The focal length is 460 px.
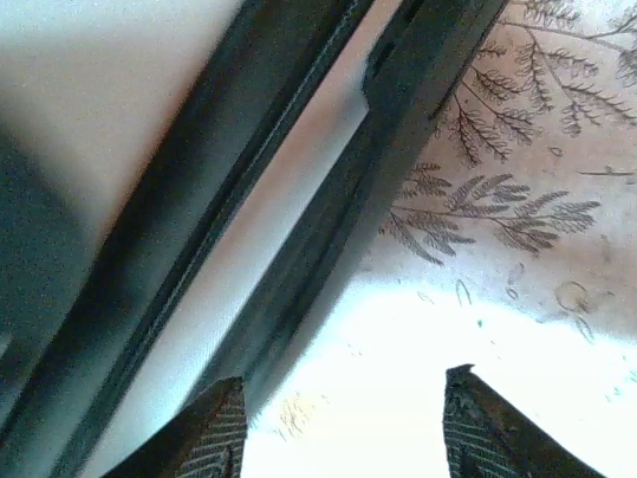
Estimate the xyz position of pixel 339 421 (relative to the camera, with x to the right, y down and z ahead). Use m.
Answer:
(0.008, 0.070, 0.176)

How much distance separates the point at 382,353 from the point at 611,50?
131mm

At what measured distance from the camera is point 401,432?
16.6 centimetres

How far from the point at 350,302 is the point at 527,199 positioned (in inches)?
2.94

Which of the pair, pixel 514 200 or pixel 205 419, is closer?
pixel 205 419

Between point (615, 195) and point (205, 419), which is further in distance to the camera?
point (615, 195)

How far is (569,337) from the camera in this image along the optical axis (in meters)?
0.146

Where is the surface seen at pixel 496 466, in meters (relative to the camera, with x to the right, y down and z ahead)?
(0.026, 0.033, 0.065)

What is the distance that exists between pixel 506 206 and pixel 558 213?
0.055 ft

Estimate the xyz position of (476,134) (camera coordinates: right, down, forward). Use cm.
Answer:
(5.7, -3.8, 16.5)

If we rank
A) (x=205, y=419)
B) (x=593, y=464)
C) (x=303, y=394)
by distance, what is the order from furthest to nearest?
1. (x=303, y=394)
2. (x=593, y=464)
3. (x=205, y=419)

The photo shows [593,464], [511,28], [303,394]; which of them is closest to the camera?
[593,464]

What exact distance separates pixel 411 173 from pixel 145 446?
13.5 centimetres

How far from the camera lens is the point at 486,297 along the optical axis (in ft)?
0.519

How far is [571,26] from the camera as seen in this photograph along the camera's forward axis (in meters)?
0.154

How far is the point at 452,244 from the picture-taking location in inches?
6.49

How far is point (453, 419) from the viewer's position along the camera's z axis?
0.088 meters

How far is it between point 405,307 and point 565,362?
0.056 meters

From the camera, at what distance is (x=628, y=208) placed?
14.2 cm

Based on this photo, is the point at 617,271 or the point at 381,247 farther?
the point at 381,247

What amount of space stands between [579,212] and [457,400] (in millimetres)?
96

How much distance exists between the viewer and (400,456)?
6.52 inches

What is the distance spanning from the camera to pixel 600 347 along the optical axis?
0.142 meters
